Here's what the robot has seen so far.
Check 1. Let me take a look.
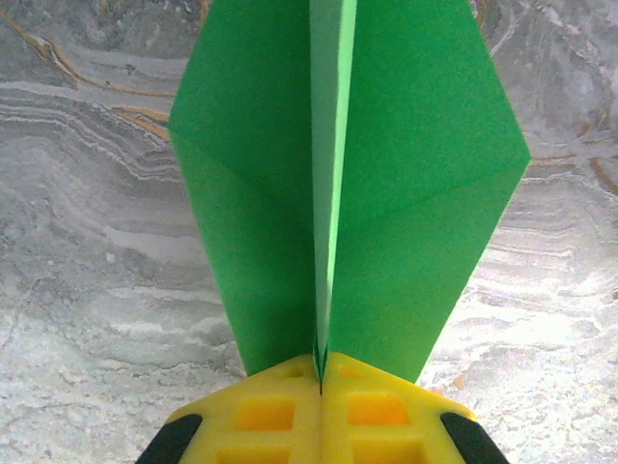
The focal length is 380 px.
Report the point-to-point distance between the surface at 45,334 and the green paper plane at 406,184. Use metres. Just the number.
0.103
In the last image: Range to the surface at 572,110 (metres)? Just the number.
0.123
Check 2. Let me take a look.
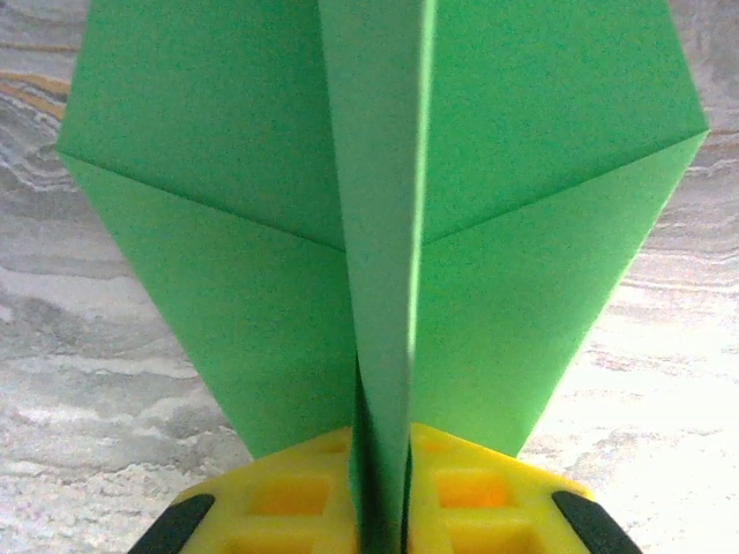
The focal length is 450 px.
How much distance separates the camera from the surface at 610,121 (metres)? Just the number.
0.080
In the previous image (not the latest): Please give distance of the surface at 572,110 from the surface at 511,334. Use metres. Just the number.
0.077
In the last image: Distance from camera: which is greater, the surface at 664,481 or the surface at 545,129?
surface at 664,481
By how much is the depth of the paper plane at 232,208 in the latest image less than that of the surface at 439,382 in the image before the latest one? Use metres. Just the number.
0.050
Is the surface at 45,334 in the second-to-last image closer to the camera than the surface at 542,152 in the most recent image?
Nope.
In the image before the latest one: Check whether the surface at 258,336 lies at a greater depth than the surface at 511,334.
Nope.
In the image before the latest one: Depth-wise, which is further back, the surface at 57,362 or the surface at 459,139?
surface at 57,362
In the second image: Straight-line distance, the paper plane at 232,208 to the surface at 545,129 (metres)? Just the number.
0.055
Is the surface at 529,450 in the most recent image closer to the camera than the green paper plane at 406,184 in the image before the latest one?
Nope.
